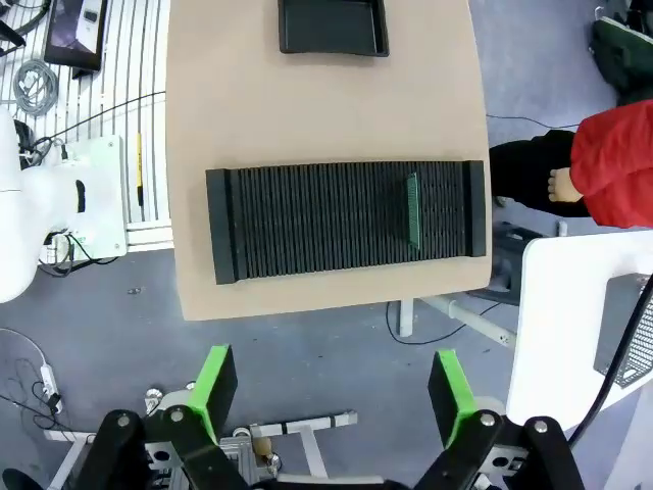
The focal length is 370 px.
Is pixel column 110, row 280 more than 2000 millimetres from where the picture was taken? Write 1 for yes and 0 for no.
0
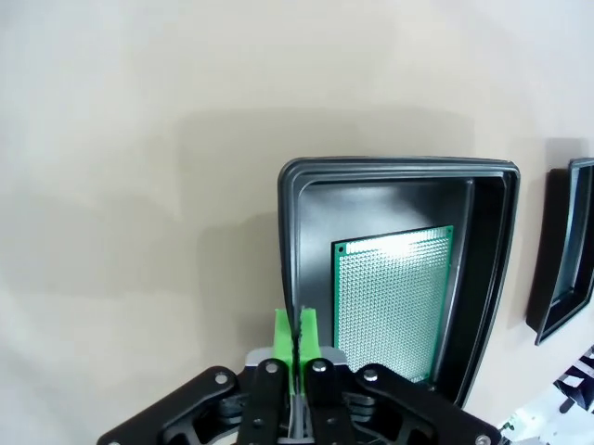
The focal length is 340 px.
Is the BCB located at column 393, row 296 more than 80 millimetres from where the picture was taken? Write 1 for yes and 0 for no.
1
